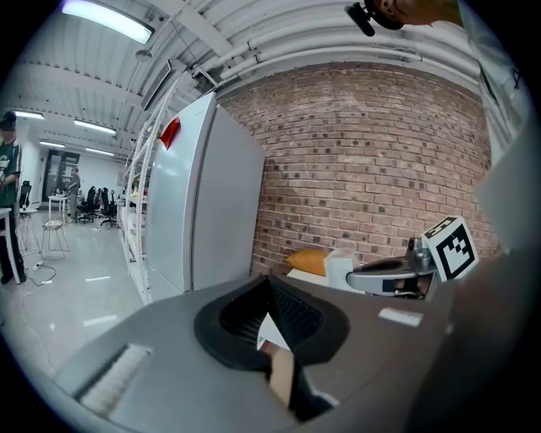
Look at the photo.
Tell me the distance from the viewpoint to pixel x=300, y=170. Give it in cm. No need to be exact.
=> 82cm
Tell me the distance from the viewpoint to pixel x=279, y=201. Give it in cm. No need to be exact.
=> 88cm
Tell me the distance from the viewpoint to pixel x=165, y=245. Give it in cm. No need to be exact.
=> 45cm
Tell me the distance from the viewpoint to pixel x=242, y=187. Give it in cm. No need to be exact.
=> 69cm
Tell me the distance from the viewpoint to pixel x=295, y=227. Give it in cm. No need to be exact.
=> 83cm
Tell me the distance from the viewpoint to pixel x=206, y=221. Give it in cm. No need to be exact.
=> 50cm
